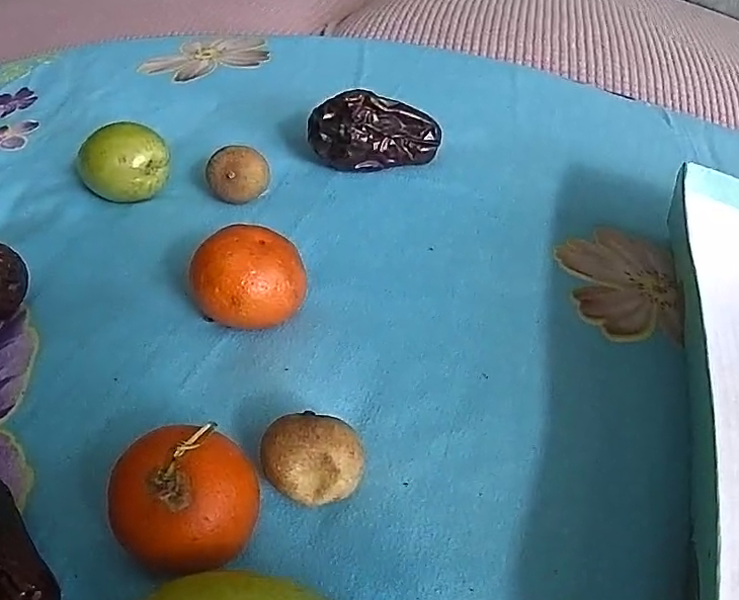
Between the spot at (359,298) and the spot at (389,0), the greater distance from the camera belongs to the spot at (389,0).
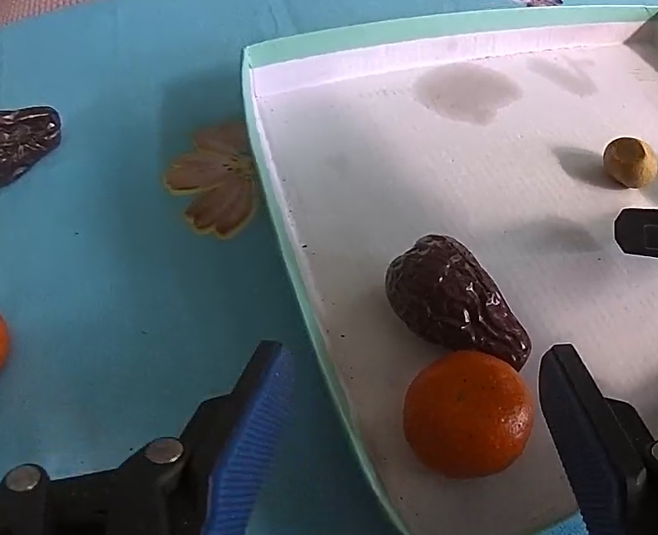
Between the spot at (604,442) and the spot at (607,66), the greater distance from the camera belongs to the spot at (607,66).
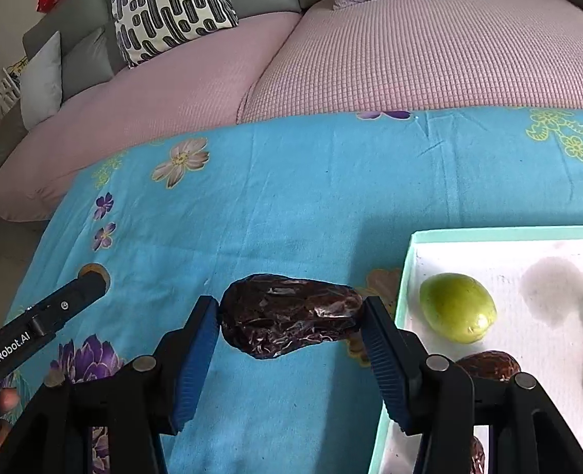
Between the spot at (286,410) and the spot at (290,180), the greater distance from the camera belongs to the spot at (290,180).
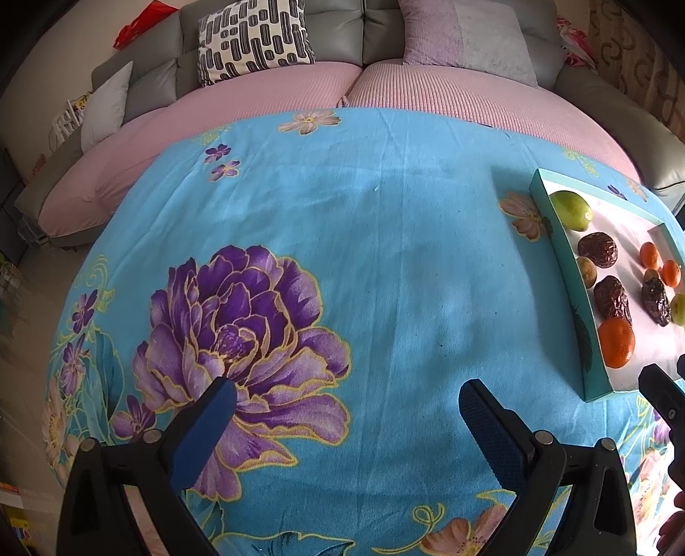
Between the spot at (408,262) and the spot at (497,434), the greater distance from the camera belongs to the spot at (408,262).
